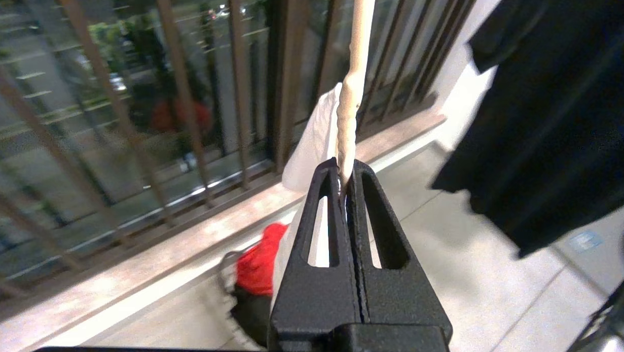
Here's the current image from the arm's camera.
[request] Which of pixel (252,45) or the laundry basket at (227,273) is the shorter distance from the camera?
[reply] pixel (252,45)
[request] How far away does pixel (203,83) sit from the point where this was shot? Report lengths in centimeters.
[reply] about 76.9 cm
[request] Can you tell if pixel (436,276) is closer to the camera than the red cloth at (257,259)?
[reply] no
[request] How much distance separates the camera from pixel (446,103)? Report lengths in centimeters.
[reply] about 154.0 cm
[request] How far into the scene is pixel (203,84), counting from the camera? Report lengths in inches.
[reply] about 30.4 in
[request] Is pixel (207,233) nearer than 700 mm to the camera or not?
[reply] no
